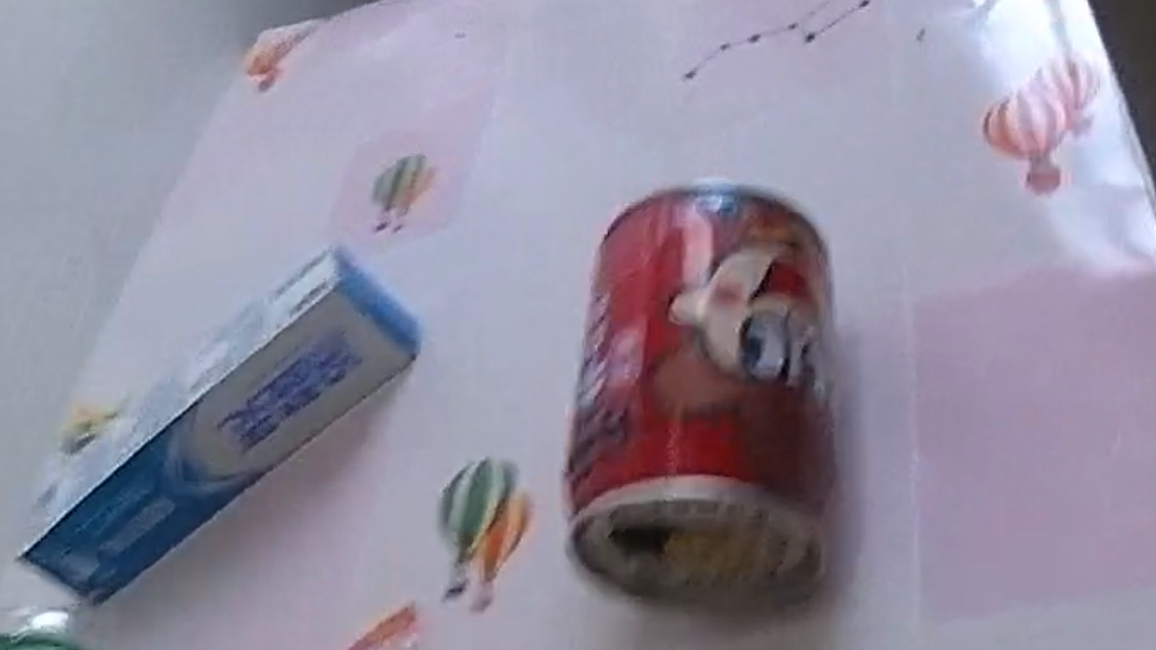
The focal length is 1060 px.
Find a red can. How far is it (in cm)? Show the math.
Position in the image: (707, 403)
Endpoints: (575, 383), (831, 401)
Size in pixels = √((831 - 575)² + (401 - 383)²) = 257 px
True size ≈ 5.8 cm
Distance = focal length · true size / size in pixels = 1060 · 5.8 / 257 = 23.9 cm
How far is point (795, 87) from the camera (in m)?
0.35
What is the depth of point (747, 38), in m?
0.38
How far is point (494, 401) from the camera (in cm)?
34.2
